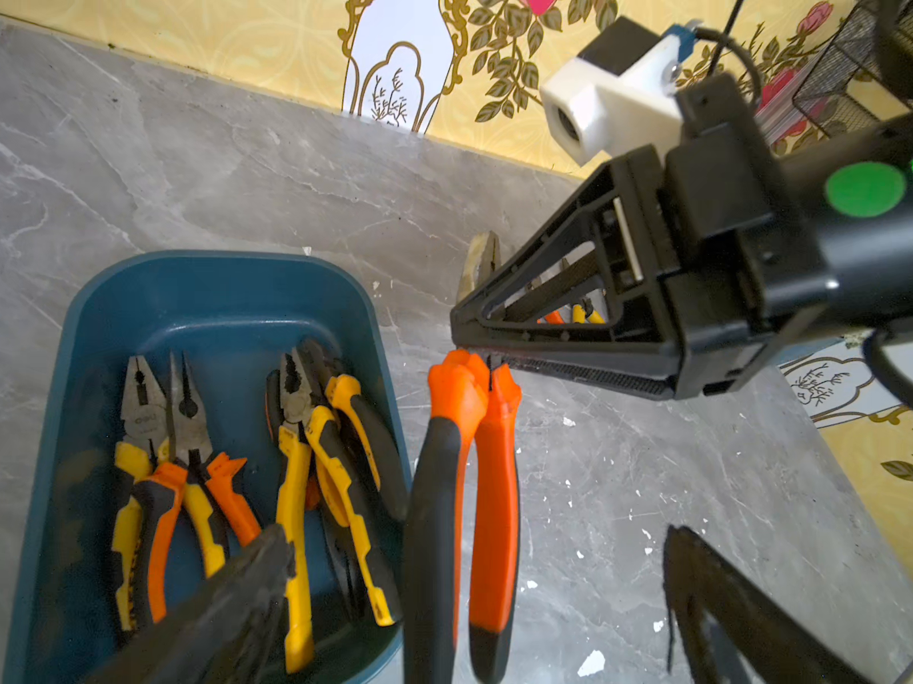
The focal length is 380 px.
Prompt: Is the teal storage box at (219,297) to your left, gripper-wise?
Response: yes

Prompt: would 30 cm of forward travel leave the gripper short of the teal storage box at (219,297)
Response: no

